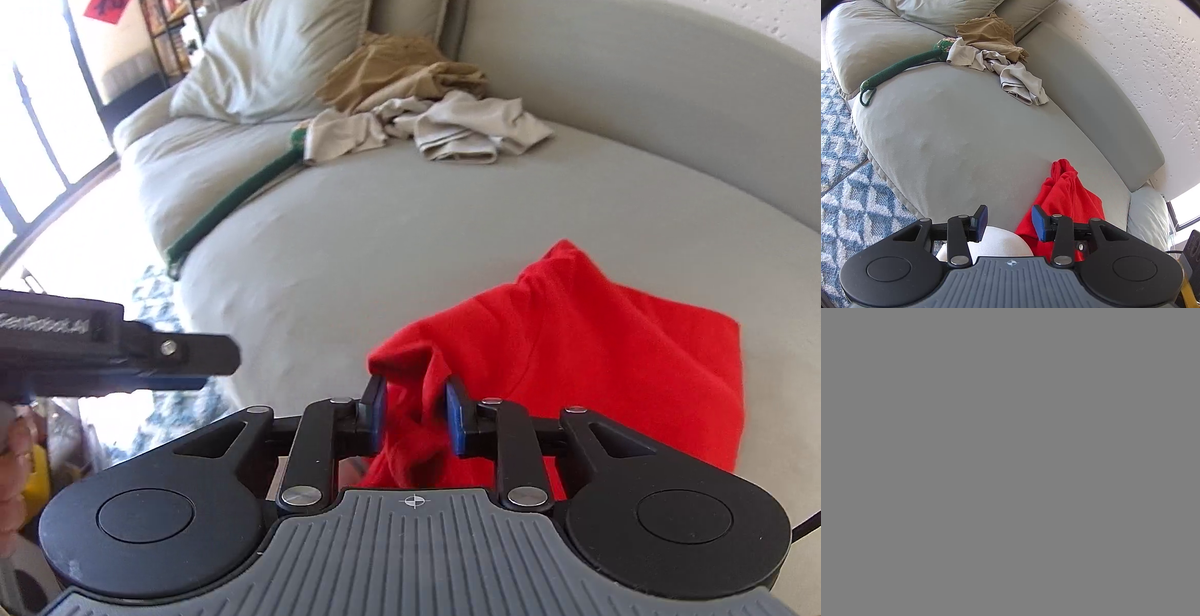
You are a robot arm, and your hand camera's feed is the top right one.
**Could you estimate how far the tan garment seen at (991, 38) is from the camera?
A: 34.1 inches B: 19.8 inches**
B

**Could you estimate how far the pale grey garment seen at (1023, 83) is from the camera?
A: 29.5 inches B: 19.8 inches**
B

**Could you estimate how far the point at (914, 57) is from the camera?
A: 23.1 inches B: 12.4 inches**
B

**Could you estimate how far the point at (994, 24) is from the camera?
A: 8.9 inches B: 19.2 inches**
B

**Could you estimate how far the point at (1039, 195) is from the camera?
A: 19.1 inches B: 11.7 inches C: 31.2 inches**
B

